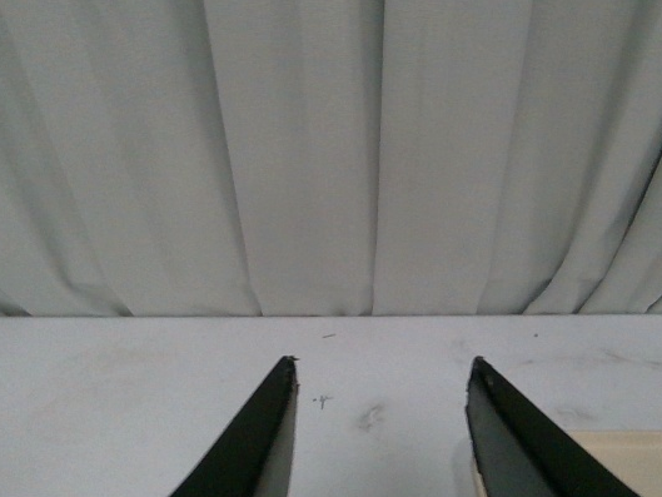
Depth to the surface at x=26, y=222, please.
17.3 in

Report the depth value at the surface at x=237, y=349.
19.9 in

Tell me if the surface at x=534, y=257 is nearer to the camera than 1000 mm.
yes

